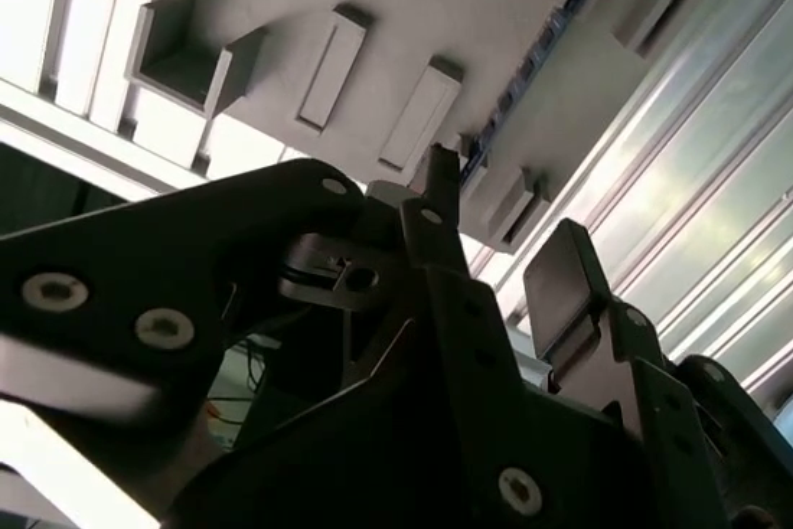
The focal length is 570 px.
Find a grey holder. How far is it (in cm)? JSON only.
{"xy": [204, 79], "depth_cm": 25.8}
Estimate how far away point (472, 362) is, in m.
0.079
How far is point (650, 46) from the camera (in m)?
0.236
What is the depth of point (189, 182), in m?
0.312
